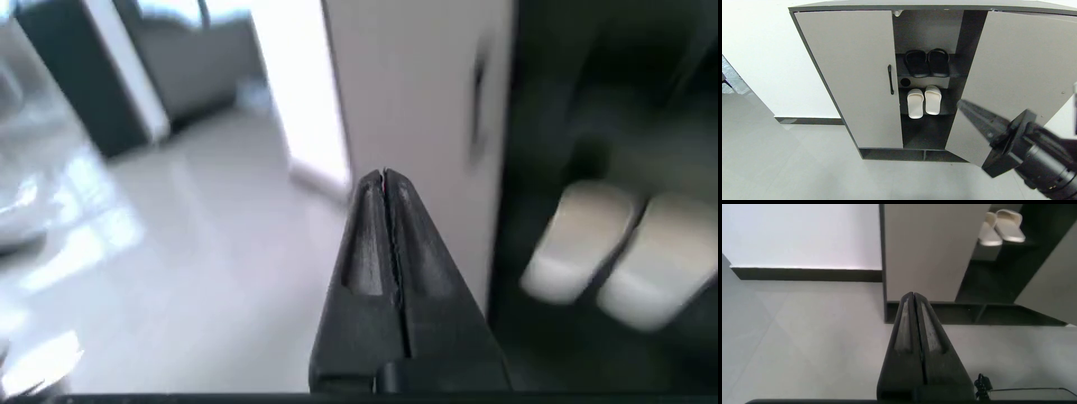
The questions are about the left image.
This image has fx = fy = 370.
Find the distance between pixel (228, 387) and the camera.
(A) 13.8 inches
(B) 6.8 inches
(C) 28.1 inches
C
